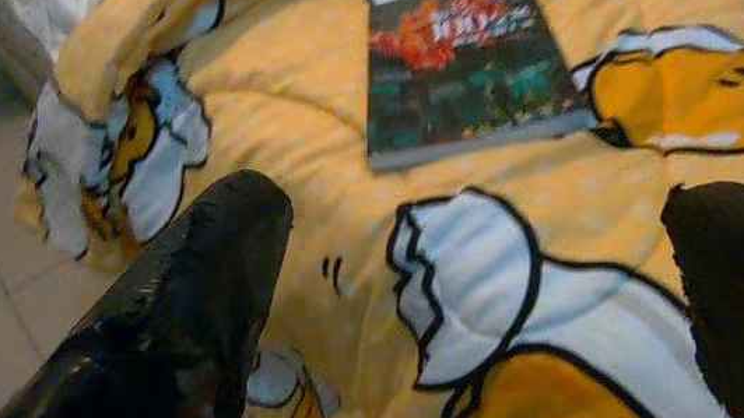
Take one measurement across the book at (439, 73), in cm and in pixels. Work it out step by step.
Actual span ≈ 13.4 cm
Opposite edges: (370, 88), (559, 48)
Apparent span = √((559 − 370)² + (88 − 48)²) = 193 px
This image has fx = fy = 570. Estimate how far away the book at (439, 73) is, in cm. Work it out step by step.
Depth = focal length × actual span ÷ apparent span = 570 × 13.4 ÷ 193 = 39.6 cm
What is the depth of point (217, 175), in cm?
40.5
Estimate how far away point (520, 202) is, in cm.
30.5
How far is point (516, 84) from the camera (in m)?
0.368
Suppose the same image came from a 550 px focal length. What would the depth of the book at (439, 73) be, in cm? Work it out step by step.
Depth = focal length × actual span ÷ apparent span = 550 × 13.4 ÷ 193 = 38.2 cm
